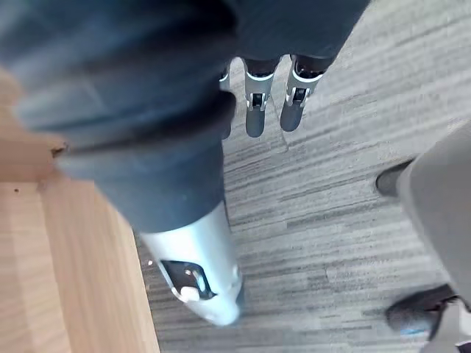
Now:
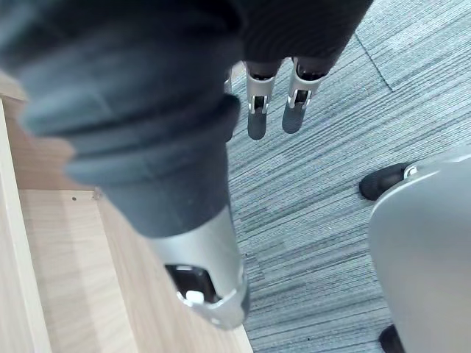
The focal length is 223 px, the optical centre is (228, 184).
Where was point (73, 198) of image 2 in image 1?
[16, 190]
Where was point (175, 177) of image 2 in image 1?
on the gripper
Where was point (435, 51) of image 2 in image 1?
[325, 124]
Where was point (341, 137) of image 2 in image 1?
[244, 181]
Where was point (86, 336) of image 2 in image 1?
[15, 313]
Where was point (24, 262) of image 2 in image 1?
out of view
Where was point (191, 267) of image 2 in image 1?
on the gripper
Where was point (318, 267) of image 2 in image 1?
hidden
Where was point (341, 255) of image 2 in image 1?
hidden
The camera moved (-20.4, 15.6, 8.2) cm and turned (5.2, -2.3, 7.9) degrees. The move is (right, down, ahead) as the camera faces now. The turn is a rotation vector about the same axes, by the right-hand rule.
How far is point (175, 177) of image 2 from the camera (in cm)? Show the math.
Match in image 1: it moves with the camera, so can't triangulate
Estimated depth ≈ 4.7 cm
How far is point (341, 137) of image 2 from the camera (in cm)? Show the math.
Match in image 1: (244, 181)
Lens distortion: small
Corrected for the turn = (244, 181) rotated by (-5.2, 2.3, -7.9) degrees = (254, 198)
Shift in x = 254 - 341 = -87 px
Pixels from centre = 254 - 228 = 26 px
Depth = (focal length · move right - pixels from centre · move ahead) / shift = (223 · (-20.4) - 26 · 8.2) / (-87) = (-4549.2 - 213.2) / (-87) = -4762.4 / (-87) = 54.7 cm
